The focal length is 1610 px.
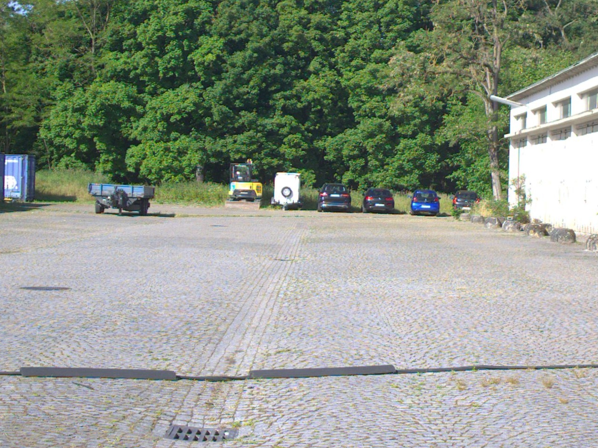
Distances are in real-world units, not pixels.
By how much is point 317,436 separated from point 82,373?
133 inches

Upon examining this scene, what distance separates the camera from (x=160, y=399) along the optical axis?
11997 millimetres

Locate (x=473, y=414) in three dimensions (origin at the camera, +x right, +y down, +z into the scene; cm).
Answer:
(122, 132, 1120)

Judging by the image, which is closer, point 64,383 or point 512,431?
point 512,431

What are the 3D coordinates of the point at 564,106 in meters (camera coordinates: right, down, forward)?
(10.16, -4.48, 61.55)

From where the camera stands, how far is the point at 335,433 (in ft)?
34.0

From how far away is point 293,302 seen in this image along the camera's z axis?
2176 centimetres

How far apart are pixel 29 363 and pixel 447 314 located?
283 inches

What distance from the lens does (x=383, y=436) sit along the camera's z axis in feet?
33.5

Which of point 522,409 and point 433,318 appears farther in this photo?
point 433,318

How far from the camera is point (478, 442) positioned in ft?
32.8

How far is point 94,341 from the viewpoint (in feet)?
50.5

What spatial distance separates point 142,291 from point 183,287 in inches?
54.8

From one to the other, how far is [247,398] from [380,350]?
11.0 ft

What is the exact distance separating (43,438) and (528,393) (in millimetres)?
4046

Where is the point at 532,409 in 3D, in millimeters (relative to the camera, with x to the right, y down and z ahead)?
(1652, 1305, 11353)

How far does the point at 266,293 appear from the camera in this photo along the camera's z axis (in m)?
23.7

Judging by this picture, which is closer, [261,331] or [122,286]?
[261,331]

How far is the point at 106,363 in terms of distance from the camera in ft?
45.0

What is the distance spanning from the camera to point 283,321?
18.7m

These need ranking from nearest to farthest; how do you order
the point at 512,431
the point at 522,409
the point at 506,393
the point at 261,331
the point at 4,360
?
the point at 512,431 → the point at 522,409 → the point at 506,393 → the point at 4,360 → the point at 261,331

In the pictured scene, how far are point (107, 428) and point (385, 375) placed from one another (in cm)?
326

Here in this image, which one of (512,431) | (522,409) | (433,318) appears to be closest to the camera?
(512,431)
